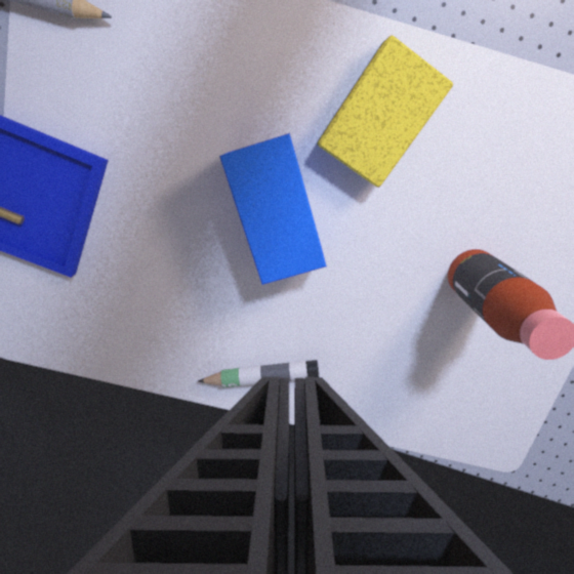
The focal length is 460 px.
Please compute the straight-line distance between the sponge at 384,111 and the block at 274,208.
Close to 11.2 centimeters.
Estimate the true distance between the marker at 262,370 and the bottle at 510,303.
Around 22.7 centimeters.
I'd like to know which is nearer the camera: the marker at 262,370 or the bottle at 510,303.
I'd say the bottle.
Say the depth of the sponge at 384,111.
35.2 centimeters or so.
